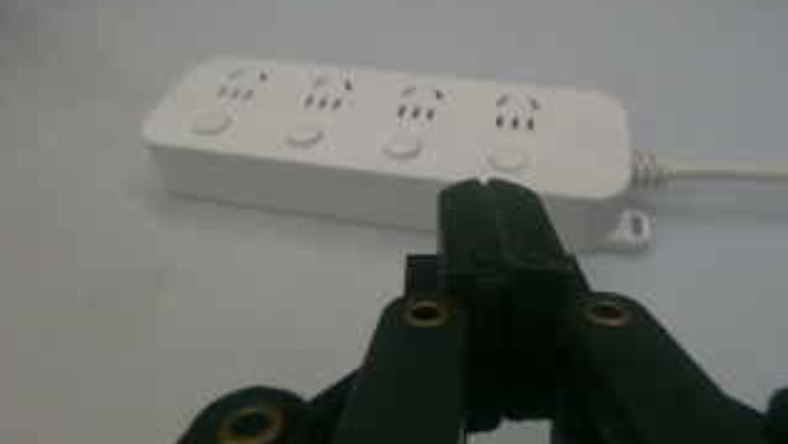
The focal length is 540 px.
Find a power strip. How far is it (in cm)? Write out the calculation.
Pixel: (340, 143)
Edges: (143, 127), (629, 175)
Size in the image = √((629 - 143)² + (175 - 127)²) = 488 px
True size ≈ 19.5 cm
Distance = focal length · true size / size in the image = 540 · 19.5 / 488 = 21.6 cm
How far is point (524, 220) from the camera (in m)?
0.09
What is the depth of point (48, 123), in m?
0.28
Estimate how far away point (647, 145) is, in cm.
25.7
